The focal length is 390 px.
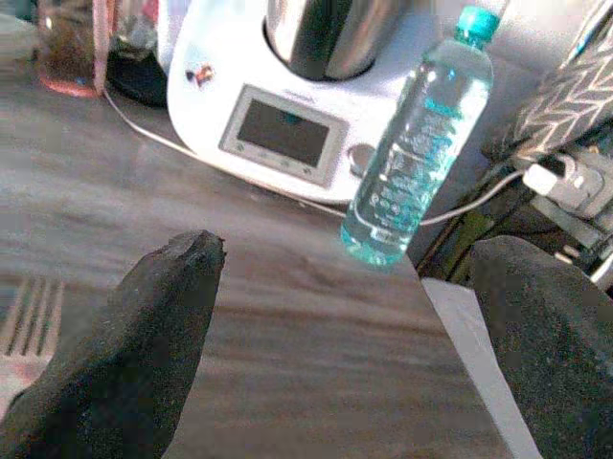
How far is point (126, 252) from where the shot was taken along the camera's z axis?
10.62 inches

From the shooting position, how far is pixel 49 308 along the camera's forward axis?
21.0 cm

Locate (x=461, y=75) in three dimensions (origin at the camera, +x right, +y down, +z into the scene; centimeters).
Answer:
(11.7, -11.4, 29.8)

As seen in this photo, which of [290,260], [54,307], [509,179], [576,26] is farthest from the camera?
[576,26]

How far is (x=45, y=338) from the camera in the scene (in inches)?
7.62

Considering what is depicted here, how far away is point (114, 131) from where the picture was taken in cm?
43.6

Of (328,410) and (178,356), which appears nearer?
(178,356)

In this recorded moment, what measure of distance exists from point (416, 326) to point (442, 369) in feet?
0.138

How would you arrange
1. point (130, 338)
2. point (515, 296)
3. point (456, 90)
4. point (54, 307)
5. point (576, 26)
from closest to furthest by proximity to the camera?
1. point (130, 338)
2. point (515, 296)
3. point (54, 307)
4. point (456, 90)
5. point (576, 26)

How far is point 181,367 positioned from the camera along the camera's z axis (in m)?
0.075

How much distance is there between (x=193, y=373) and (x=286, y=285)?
22.1 cm

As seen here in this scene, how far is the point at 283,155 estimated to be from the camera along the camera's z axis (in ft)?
1.366

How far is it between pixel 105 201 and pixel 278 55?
259 mm

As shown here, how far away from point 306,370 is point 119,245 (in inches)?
6.16

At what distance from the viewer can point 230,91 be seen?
42.3cm

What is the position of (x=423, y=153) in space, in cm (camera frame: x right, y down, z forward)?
(9.5, -5.9, 32.3)

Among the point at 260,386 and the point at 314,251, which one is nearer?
the point at 260,386

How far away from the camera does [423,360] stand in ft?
0.932

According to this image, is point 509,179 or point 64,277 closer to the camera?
point 64,277

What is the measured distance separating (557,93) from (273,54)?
0.411m

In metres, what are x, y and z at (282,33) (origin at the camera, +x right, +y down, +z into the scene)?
(-0.030, -0.217, 0.442)

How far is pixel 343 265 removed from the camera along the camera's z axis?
35.9 cm

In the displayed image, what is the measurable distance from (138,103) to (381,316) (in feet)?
1.449
